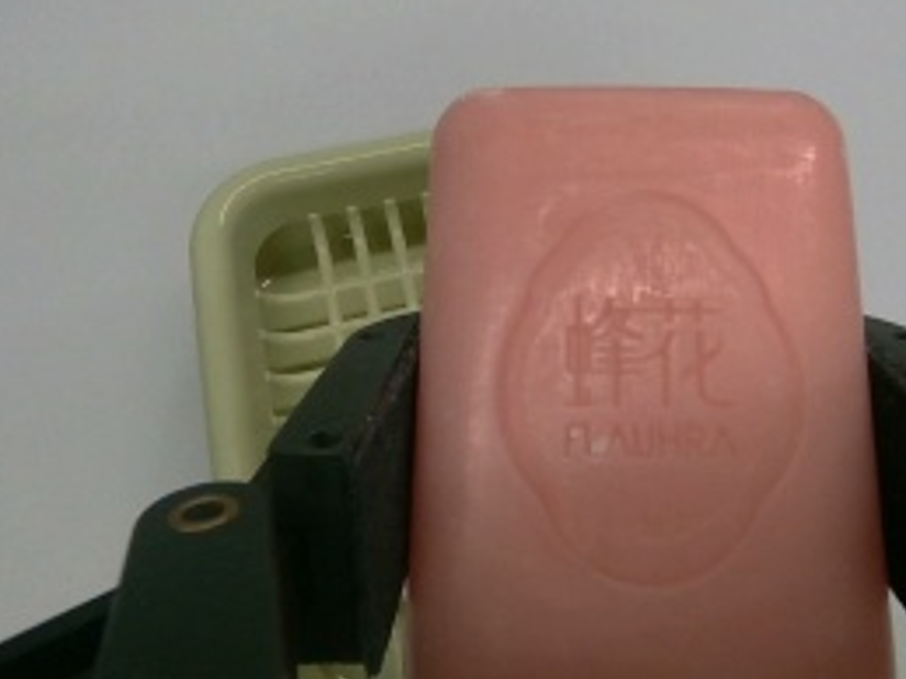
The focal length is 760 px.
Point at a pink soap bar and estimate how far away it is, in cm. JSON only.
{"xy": [648, 596], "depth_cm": 7.6}
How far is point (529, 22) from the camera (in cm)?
22.4
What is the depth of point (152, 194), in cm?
19.5
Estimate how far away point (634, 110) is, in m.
0.086
